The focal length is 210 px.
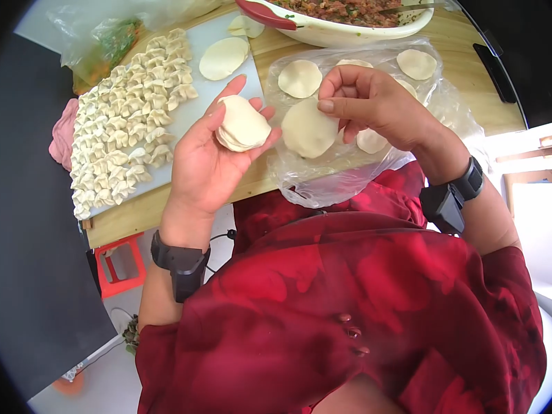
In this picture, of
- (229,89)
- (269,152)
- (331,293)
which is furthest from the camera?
(269,152)

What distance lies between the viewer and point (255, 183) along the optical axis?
29.9cm

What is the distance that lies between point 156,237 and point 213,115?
14.9cm

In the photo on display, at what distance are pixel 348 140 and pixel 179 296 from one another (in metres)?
0.25

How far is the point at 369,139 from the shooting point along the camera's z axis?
0.27 m

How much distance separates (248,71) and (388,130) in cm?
23.1

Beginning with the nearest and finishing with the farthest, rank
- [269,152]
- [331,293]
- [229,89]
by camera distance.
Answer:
[331,293] < [229,89] < [269,152]

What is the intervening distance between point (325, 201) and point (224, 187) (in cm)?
11.0

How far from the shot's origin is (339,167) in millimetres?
267

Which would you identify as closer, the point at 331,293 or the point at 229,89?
the point at 331,293

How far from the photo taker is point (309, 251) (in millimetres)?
179

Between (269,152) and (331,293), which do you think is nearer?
(331,293)

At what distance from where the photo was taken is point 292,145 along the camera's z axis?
244 mm

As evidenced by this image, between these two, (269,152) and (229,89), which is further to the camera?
(269,152)

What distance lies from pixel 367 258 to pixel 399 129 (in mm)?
118

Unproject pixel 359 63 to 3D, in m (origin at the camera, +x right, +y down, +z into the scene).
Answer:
(0.126, -0.225, 0.257)

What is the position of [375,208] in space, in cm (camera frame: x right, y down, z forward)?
(17.2, 0.2, 34.0)

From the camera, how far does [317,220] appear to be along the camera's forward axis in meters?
0.26

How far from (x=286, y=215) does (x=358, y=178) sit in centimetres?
13.9

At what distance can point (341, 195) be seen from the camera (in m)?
0.24

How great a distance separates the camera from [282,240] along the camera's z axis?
9.44 inches

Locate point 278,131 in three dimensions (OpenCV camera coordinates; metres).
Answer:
(0.002, -0.090, 0.245)

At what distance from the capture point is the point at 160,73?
0.27 metres
